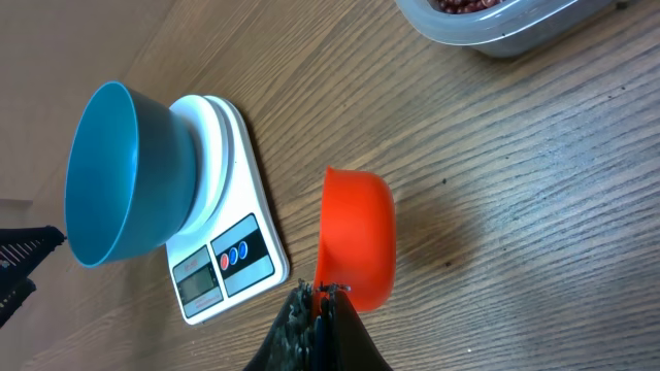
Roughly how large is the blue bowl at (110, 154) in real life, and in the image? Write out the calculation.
Actual size ~ 13.7 cm
Edge pixels: (122, 259), (140, 94)
Size in pixels = sqrt((140 - 122)**2 + (259 - 94)**2) = 166 px
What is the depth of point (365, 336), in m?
0.067
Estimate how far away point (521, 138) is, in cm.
18.9
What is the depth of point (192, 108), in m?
0.331
